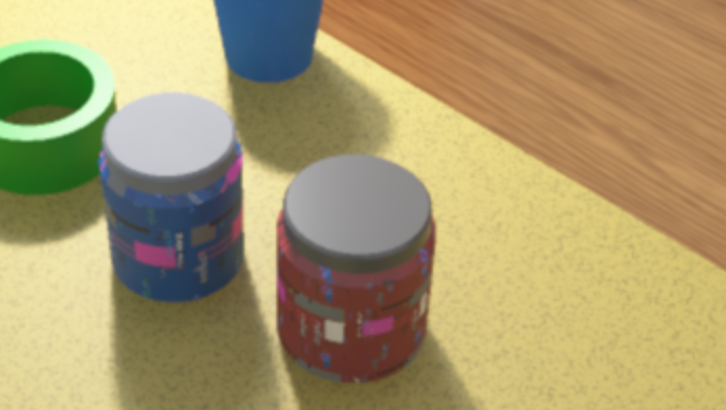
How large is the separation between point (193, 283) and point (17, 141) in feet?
0.491

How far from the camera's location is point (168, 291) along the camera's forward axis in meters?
0.877

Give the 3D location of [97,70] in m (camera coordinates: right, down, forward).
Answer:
(-0.174, -0.088, 0.969)

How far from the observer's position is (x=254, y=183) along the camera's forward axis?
968mm

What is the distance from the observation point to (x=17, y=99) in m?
1.003

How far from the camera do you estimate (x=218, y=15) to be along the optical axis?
101.7 cm

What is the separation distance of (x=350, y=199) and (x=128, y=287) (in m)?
0.164

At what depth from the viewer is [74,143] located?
36.75 inches

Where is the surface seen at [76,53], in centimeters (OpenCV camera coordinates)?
(-19.0, -10.0, 98.1)

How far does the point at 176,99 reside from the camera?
2.839 ft

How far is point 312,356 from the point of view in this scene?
33.00 inches

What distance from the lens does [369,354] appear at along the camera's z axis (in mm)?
829

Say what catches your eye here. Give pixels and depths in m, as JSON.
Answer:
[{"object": "cup", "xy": [268, 3], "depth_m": 0.981}, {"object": "jar", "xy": [172, 197], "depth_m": 0.829}]

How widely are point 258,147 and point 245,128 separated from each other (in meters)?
0.021
